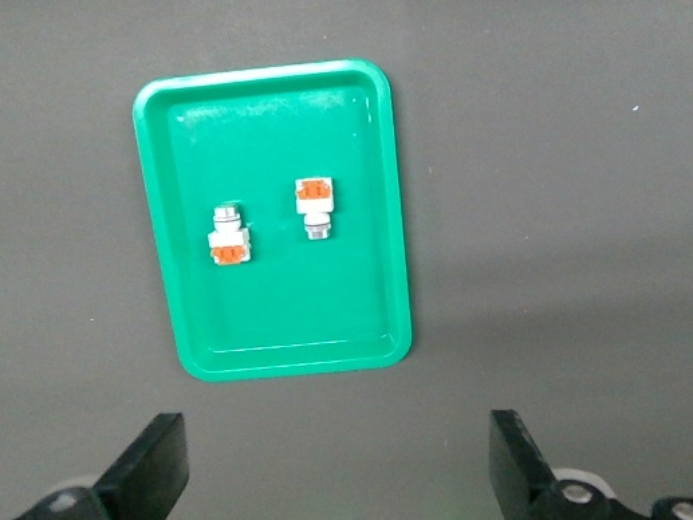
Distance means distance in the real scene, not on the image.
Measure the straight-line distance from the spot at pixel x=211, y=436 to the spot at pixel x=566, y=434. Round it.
17 inches.

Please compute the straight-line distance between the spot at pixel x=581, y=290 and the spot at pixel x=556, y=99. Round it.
8 inches.

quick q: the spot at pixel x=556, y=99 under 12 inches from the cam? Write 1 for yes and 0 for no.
0

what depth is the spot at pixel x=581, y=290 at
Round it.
23 inches.

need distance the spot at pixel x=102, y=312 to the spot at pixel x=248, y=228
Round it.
8 inches.

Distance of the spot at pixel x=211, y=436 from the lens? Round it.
26 inches.

